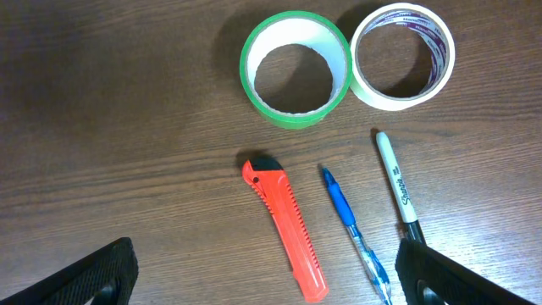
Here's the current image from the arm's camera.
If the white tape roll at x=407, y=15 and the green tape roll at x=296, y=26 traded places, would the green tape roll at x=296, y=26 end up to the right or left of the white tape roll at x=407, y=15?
right
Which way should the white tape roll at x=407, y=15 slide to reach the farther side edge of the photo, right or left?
left
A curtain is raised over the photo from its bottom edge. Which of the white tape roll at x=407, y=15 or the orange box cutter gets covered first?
the orange box cutter
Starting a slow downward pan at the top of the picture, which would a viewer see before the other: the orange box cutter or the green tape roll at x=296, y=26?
the green tape roll
